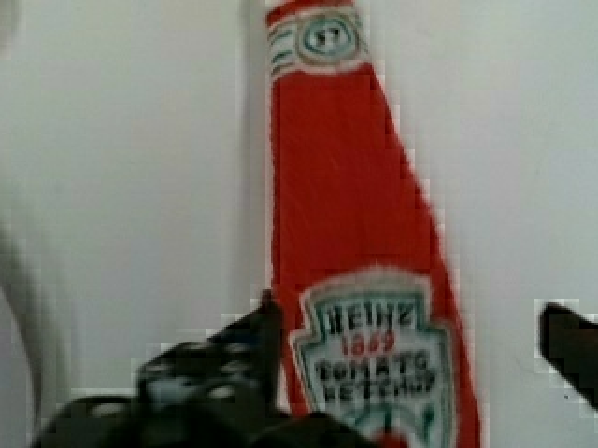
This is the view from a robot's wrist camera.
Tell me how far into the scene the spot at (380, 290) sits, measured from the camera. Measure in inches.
Approximately 6.9 inches

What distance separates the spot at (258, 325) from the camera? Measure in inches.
Approximately 5.9 inches

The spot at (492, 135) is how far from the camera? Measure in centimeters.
Approximately 20.3 centimeters

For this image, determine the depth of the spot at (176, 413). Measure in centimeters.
Approximately 10.4 centimeters

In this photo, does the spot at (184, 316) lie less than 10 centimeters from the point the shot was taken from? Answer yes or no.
No

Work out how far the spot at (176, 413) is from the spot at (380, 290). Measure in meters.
Approximately 0.086 meters

